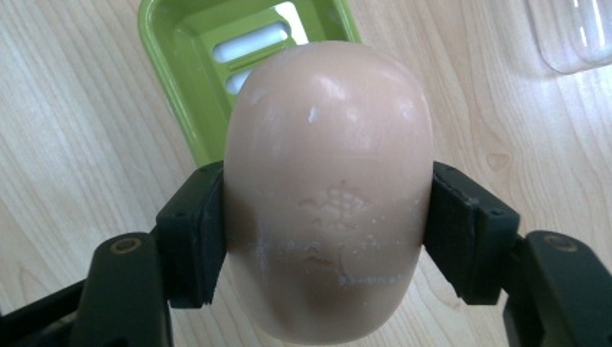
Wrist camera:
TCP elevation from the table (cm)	7.2
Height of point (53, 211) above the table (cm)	0.0
